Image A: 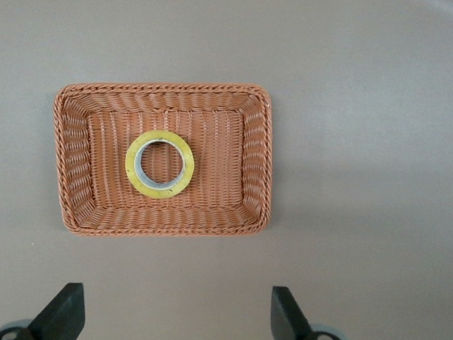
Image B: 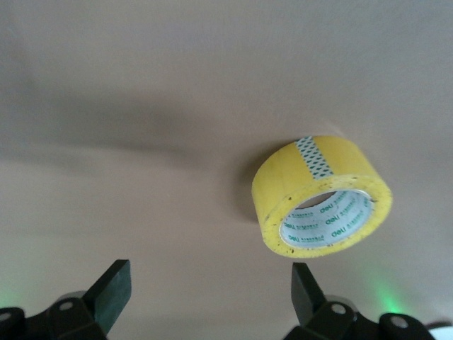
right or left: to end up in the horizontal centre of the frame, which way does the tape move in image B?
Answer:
left
